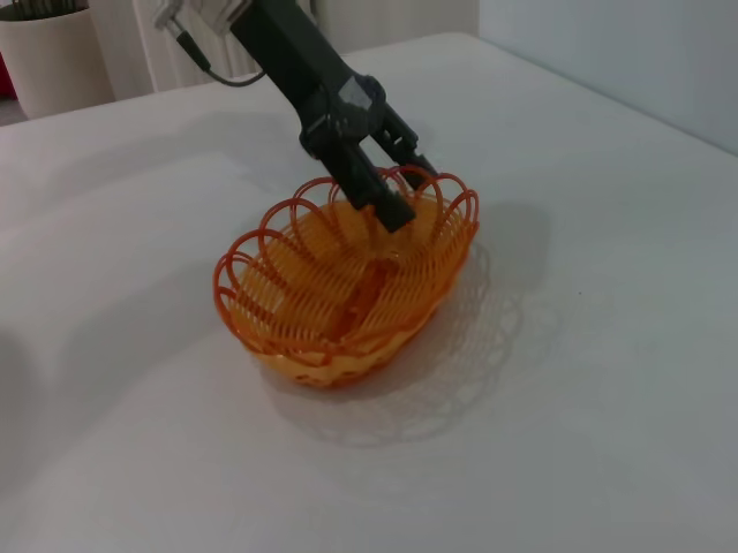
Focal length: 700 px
the white table @ 599,380 depth estimate ... 0.342 meters
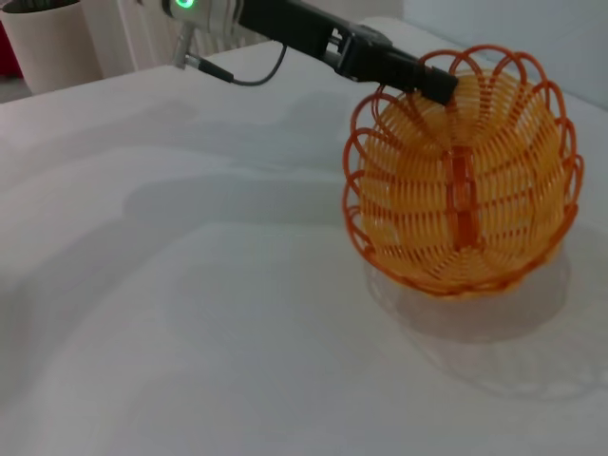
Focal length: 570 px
the spot at 329,115 depth estimate ... 0.566 meters
